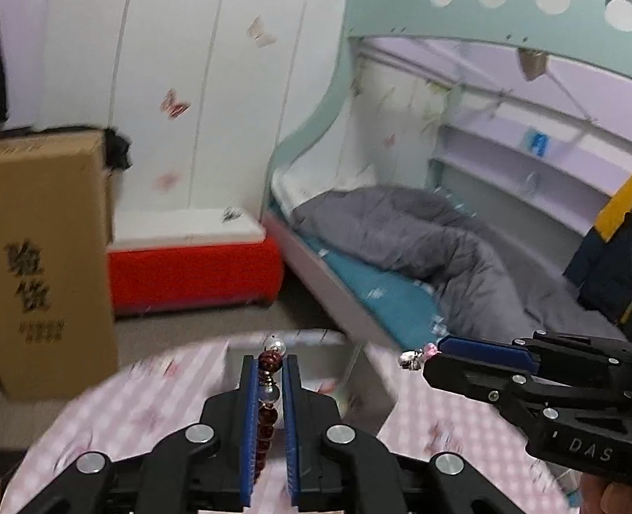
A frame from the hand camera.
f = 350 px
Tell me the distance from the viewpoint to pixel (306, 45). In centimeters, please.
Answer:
Around 148.0 cm.
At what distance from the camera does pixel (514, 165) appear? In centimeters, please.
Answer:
173.2 cm.
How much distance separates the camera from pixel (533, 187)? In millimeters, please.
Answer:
1620 mm from the camera.
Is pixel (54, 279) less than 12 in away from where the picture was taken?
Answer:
No
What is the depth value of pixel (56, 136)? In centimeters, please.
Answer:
79.2 cm from the camera.
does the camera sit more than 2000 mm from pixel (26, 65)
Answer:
No
